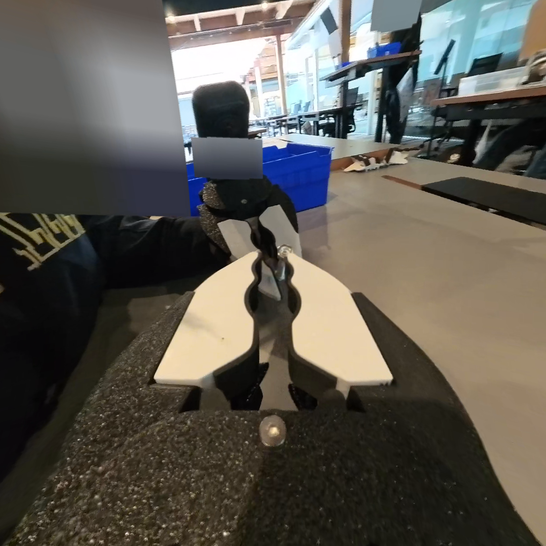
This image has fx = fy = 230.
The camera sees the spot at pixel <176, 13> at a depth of 3.63 m.
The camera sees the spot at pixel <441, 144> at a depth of 3.71 m.
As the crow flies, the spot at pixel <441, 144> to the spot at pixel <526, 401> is 4.91 m.
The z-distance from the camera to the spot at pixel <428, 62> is 4.15 m.
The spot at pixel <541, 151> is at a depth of 1.38 m.
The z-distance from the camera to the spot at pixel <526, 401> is 0.14 m.
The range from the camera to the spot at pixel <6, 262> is 0.15 m.
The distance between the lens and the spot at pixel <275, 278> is 0.19 m.
